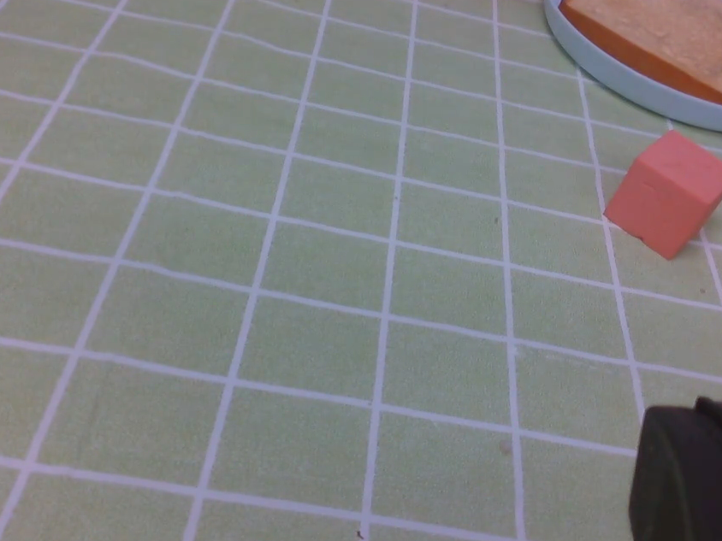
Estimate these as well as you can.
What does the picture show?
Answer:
A coral cube and a round, pale blue-rimmed dish sit on a green surface with a grid of pale lines, with part of a dark gripper at the edge.
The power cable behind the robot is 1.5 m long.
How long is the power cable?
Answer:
1.5 m
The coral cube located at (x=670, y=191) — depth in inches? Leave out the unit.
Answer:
12.4
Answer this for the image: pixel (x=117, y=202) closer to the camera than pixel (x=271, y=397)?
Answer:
No
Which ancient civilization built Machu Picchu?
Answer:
The Inca civilization built Machu Picchu.
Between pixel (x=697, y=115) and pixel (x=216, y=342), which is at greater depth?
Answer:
pixel (x=697, y=115)
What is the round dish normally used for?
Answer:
Holding food
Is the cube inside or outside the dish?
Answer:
Outside
